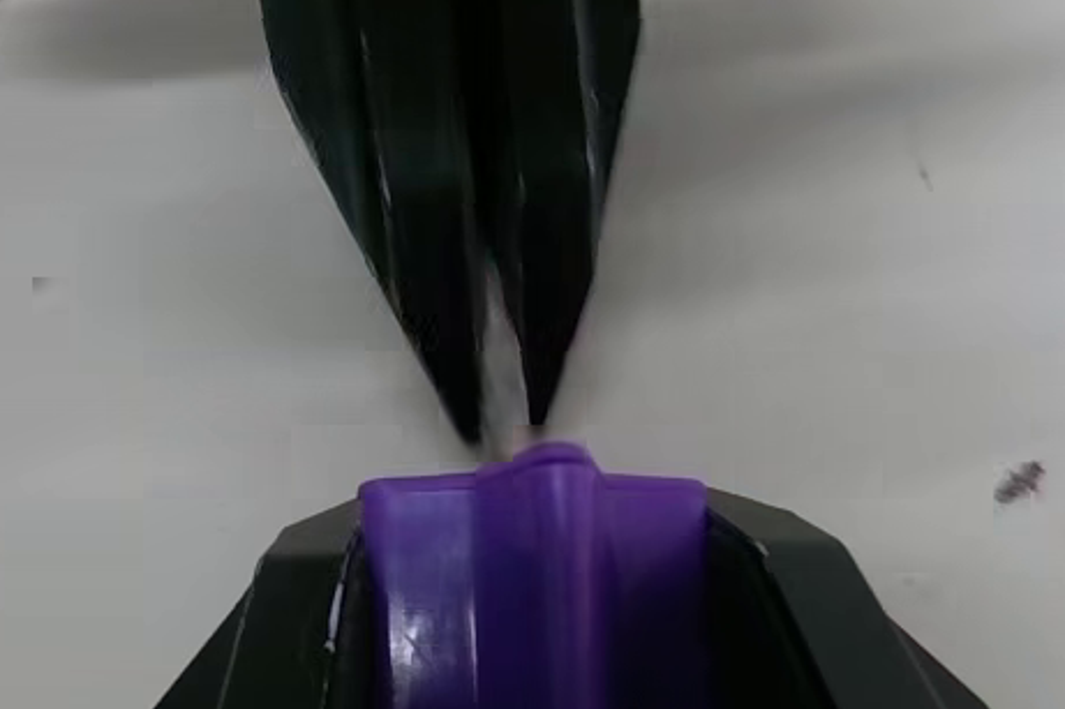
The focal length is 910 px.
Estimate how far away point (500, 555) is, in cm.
7.9
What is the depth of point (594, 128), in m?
0.089
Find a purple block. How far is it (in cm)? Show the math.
Pixel: (532, 647)
Edges: (379, 633), (702, 624)
Span in pixels = √((702 - 379)² + (633 - 624)²) = 323 px
Real span ≈ 2.8 cm
Depth = focal length × real span / span in pixels = 910 × 2.8 / 323 = 7.9 cm
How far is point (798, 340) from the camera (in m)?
0.110
